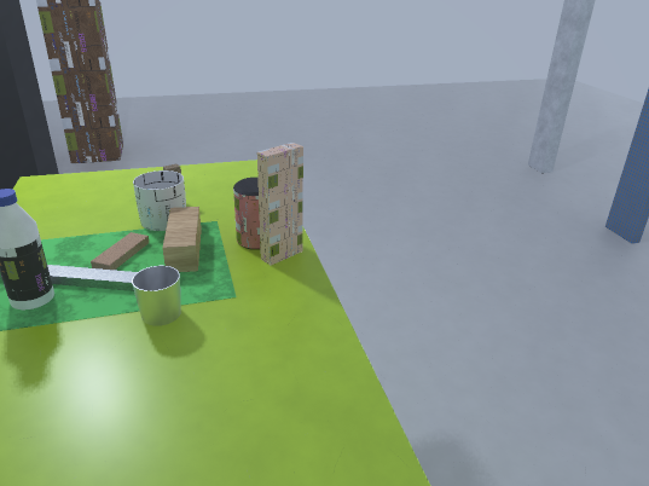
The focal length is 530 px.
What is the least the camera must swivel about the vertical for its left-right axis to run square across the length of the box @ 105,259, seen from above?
~17°

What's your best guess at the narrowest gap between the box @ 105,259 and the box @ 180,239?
~4 centimetres

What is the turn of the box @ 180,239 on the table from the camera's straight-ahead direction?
~10°

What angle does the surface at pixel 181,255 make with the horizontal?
~90°

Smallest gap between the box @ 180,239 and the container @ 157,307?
~8 centimetres

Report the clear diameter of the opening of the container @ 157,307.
~6 centimetres

